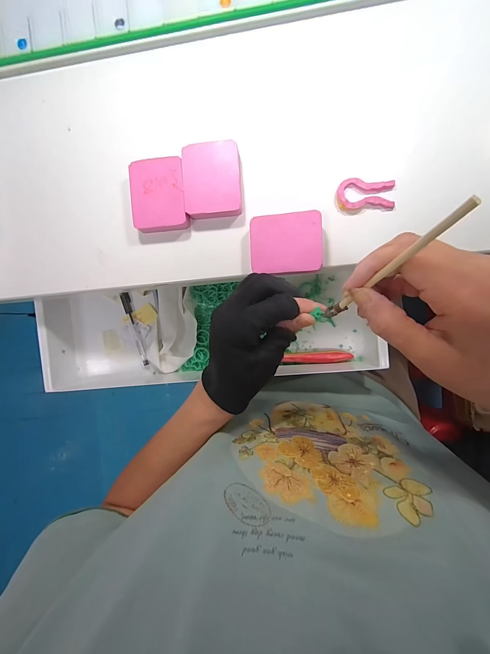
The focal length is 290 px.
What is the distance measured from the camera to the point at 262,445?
249 mm

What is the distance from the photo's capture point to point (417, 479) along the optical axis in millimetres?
212

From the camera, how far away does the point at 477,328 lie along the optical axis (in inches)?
5.73

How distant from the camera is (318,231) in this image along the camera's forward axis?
0.284 m

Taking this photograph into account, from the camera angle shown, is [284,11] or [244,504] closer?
[244,504]

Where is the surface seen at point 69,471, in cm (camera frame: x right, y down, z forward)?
(-85.6, 70.2, 142.4)

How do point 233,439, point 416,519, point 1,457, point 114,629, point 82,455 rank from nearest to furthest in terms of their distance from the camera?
point 114,629 → point 416,519 → point 233,439 → point 1,457 → point 82,455

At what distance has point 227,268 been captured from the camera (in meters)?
0.322

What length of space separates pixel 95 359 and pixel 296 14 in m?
0.496

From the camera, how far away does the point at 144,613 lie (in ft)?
0.479

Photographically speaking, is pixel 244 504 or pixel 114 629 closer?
pixel 114 629

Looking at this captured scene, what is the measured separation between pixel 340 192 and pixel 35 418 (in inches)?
65.44

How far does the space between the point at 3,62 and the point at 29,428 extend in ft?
4.931

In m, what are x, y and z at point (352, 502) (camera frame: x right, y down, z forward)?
(0.075, 0.122, 0.203)

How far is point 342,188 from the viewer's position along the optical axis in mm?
295

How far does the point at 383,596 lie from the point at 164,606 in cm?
11.5

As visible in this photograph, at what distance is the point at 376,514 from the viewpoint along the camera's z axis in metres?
0.195

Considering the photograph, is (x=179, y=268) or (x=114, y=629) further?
(x=179, y=268)

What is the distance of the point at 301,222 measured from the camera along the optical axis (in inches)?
11.26

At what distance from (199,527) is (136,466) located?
15.2cm

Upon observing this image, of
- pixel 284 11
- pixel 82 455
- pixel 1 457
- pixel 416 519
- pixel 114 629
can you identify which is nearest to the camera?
pixel 114 629

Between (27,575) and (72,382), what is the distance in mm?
283

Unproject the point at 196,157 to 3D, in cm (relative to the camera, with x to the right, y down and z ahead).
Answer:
(-4.9, -17.3, 29.8)
